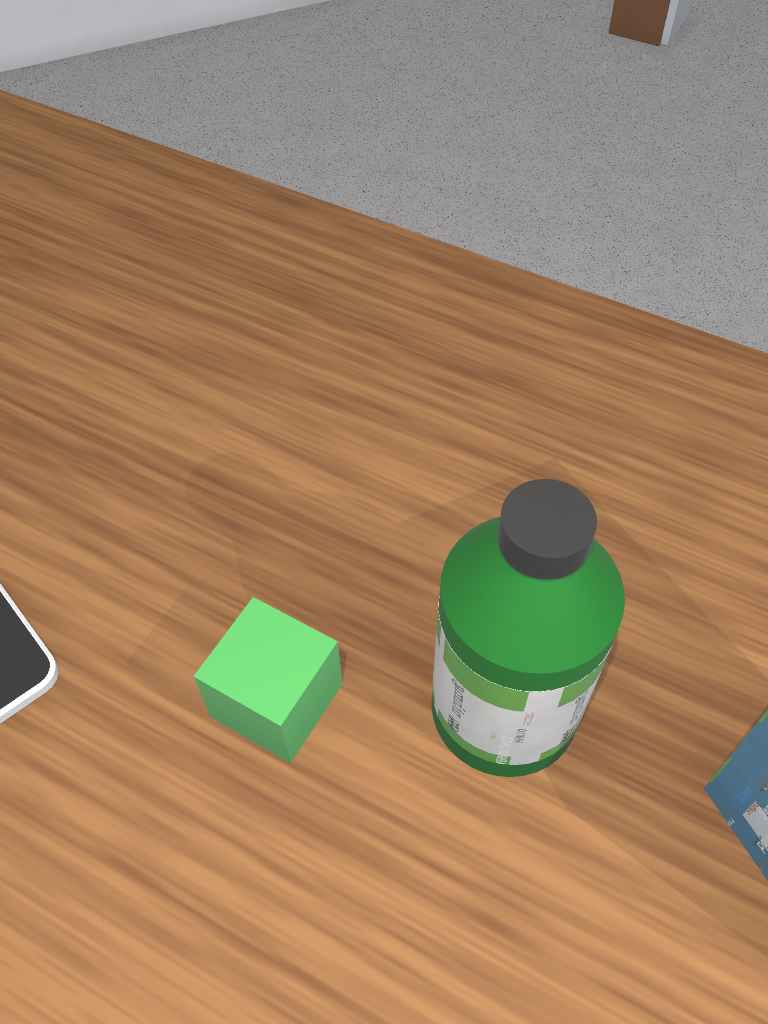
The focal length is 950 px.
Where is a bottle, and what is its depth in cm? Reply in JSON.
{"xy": [523, 630], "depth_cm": 31.0}
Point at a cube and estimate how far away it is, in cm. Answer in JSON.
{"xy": [270, 679], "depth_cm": 38.1}
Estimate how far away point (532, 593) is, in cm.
30.5
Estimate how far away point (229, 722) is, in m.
0.41
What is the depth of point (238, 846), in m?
0.39
